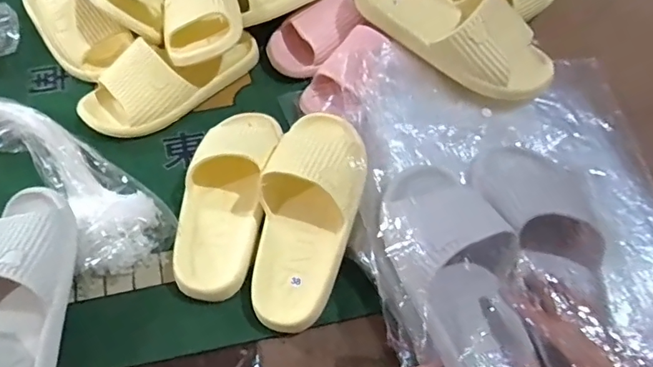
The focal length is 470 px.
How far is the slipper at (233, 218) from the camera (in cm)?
54.7
